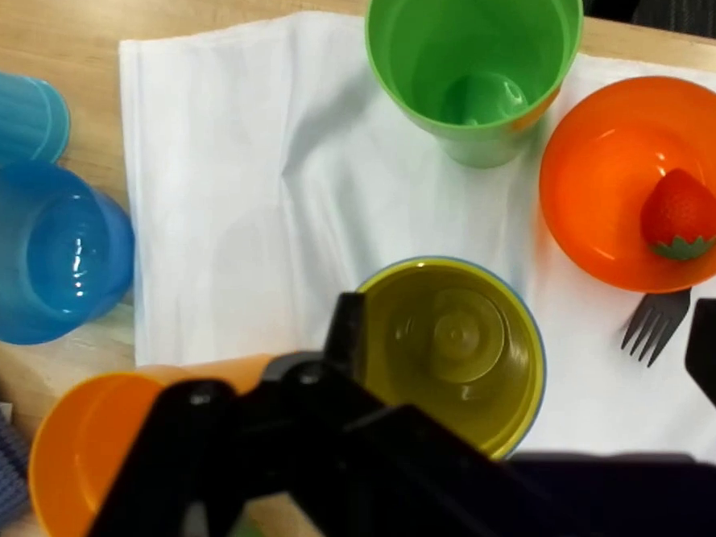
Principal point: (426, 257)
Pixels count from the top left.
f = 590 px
Where is the orange cup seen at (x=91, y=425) located with respect to the camera? Answer as x, y, z in millimetres, with axes x forward, y left, z up.
280, 157, -81

